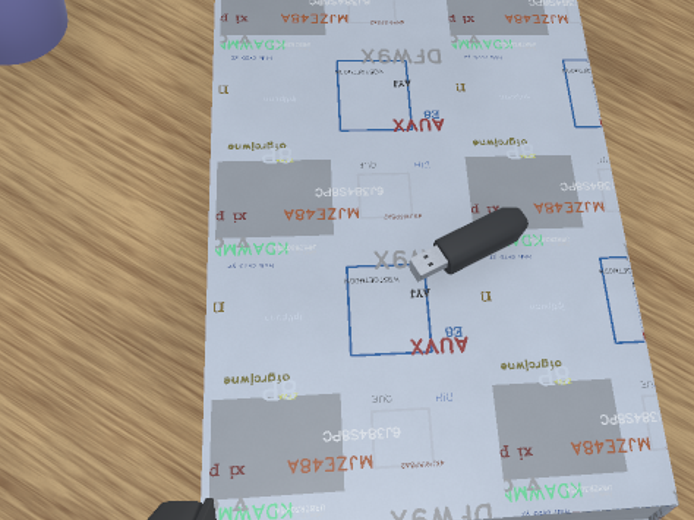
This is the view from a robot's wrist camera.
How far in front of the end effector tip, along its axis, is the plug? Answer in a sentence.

Looking down the gripper's axis, the fingertips are behind the plug by 23.0 cm.

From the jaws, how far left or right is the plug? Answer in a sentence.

To be in line with the plug, the fingertips should slide 0.4 cm left.

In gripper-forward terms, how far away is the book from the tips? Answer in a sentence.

Along the gripper's pointing direction, the book lies ahead of the fingertips by 20.4 cm.

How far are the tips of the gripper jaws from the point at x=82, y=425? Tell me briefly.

Distance from the fingertips to the point at x=82, y=425: 27.0 cm.

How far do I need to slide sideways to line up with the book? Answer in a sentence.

For the fingers to line up with the book, the hand should shift 3.3 cm left.

